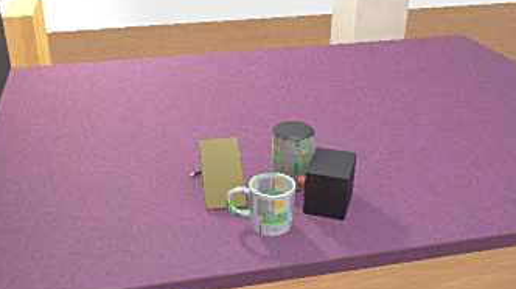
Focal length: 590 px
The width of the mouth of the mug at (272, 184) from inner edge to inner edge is 0.068 m.
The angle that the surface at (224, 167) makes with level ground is 40 deg.
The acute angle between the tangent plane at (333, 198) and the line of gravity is 0 deg.
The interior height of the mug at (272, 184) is 0.074 m.
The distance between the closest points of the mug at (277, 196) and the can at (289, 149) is 0.069 m.
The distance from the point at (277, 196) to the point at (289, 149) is 0.139 m.
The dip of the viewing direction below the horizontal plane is 27 deg.
